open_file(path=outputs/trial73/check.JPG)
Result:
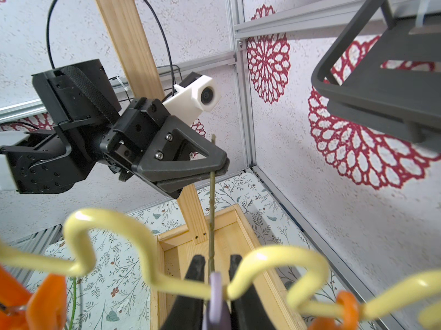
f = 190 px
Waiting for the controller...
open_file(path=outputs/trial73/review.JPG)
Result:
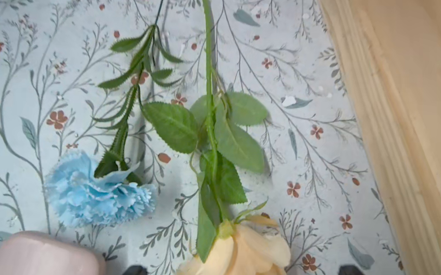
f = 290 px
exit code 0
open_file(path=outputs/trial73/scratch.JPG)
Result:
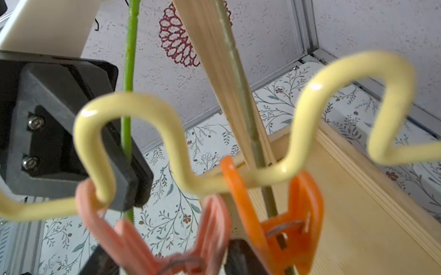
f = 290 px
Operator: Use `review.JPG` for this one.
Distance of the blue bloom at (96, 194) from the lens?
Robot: Approximately 19.1 cm.
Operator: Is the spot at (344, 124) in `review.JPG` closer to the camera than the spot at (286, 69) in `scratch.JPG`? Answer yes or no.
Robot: Yes.
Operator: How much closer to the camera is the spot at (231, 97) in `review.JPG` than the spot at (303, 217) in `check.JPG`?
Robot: 23.3 cm.
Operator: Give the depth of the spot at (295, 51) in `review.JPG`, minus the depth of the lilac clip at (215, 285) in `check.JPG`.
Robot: 25.0 cm.
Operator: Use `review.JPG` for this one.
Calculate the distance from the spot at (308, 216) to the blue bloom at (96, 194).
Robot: Approximately 17.5 cm.
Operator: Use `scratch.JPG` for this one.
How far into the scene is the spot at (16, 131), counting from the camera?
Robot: Approximately 13.2 cm.
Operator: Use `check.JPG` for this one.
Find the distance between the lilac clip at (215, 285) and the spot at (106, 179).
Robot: Approximately 68.5 cm.
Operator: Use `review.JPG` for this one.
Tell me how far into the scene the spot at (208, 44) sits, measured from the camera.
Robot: Approximately 30.3 cm.
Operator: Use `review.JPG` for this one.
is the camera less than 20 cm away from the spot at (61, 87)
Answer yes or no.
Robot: No.
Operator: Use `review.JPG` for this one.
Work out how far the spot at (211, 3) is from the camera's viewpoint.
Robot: Approximately 32.6 cm.
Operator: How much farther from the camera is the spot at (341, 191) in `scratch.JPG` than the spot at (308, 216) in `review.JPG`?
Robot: 22.6 cm.
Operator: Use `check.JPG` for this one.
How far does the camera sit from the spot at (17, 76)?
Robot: Approximately 44.0 cm.
